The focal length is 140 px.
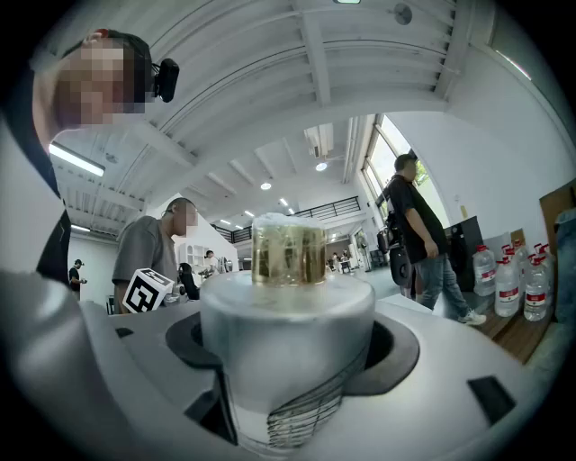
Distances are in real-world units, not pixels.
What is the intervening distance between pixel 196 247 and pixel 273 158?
203.98 inches

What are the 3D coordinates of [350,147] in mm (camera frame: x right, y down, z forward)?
(2649, -3388, 4767)

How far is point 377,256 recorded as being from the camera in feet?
18.261

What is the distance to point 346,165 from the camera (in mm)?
5886

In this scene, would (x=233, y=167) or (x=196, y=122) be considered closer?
(x=196, y=122)

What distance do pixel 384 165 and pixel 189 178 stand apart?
564.2 centimetres

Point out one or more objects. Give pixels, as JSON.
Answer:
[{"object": "bottle", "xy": [288, 306]}]

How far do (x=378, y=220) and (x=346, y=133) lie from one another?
12.978ft

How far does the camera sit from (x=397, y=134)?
8.542ft

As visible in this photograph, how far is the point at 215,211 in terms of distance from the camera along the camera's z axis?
8.370 metres

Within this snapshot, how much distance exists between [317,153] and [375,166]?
8.007 feet

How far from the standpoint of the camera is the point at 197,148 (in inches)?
62.30

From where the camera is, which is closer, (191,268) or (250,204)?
(191,268)

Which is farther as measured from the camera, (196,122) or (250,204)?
(250,204)

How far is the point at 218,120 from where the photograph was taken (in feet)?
4.263

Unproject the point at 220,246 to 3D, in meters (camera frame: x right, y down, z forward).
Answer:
(-2.628, 0.674, 5.031)

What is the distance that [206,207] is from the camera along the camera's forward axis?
8.385m

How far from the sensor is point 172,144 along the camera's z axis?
1292 millimetres
